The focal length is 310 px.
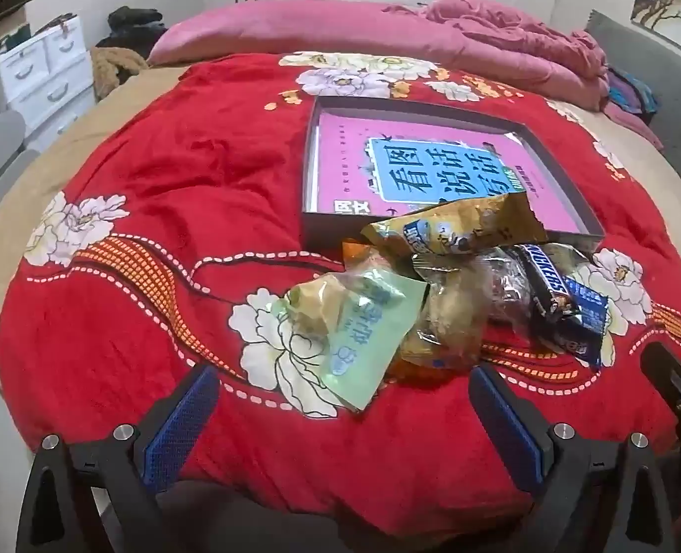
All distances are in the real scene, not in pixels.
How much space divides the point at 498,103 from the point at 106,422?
63.6 cm

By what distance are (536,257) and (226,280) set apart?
224mm

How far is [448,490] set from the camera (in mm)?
132

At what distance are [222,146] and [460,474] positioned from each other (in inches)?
14.66

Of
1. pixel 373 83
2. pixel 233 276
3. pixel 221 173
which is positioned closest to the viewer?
pixel 233 276

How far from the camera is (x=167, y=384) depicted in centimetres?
16.2

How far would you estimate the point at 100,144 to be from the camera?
35.9 cm

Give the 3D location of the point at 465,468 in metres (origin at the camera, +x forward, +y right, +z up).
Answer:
(0.138, 0.070, -0.109)

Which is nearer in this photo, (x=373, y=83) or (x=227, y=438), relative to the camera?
(x=227, y=438)

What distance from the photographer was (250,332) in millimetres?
179

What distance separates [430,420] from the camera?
15.6 centimetres

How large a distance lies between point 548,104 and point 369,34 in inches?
17.11

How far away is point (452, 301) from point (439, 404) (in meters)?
0.062

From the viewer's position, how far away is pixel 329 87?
41.8cm

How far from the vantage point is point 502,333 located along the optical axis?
19.1cm

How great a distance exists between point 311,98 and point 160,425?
0.448m

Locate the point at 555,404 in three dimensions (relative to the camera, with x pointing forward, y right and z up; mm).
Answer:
(154, 143, -85)

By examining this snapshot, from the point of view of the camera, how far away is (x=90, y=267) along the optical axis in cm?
19.9

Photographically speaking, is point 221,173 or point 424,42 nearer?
point 221,173

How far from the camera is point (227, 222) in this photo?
239mm

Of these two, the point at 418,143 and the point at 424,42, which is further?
the point at 424,42

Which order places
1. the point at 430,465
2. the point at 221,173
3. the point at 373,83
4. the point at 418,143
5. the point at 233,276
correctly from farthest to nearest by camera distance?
the point at 373,83 > the point at 418,143 > the point at 221,173 > the point at 233,276 > the point at 430,465

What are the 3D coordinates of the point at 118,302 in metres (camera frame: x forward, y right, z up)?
(0.190, -0.170, -0.020)
